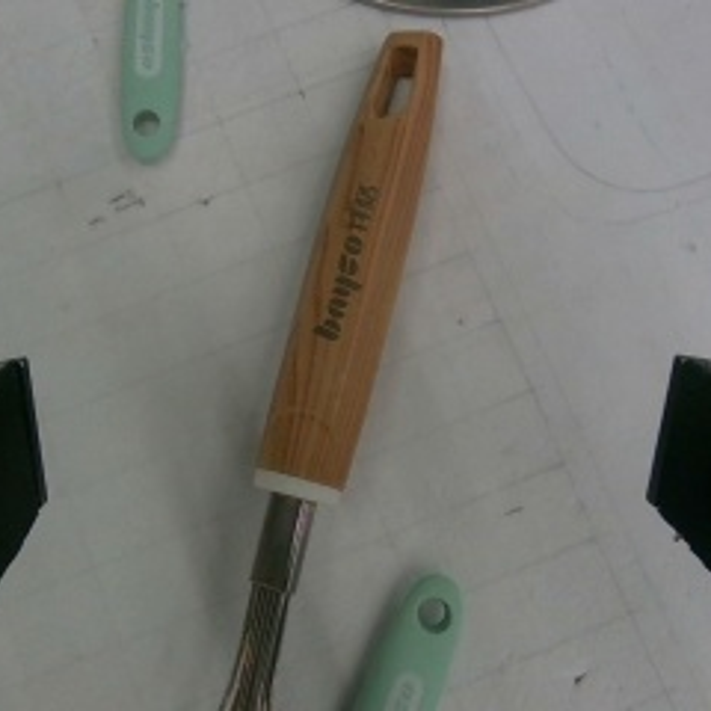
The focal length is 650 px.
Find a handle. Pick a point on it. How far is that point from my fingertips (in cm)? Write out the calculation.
Where the fingertips would meet: pixel (326, 391), depth: about 11.2 cm
Handle: pixel (351, 282), depth: about 14.6 cm
Forward = object depth - fingertip depth = 14.6 - 11.2 = 3.4 cm
Right of the fingertips: about 0.8 cm
Down from the fingertips: about -2.3 cm
Straight-line distance = sqrt(forward^2 + right^2 + down^2) = sqrt(3.4^2 + 0.8^2 + (-2.3)^2) = 4.2 cm
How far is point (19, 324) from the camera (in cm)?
16.7
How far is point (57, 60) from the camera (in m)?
0.177
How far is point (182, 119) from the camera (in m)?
0.174
